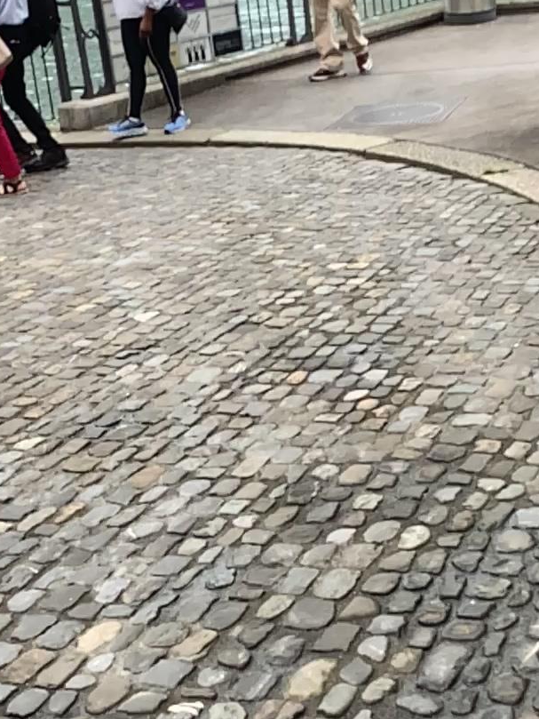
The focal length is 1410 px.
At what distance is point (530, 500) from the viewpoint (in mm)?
3587

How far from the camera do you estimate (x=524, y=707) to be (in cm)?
270

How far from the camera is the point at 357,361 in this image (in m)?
4.72

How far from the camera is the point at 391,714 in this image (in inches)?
108

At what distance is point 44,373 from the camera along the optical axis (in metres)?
4.96

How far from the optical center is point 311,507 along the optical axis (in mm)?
3675

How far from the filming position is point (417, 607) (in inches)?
123
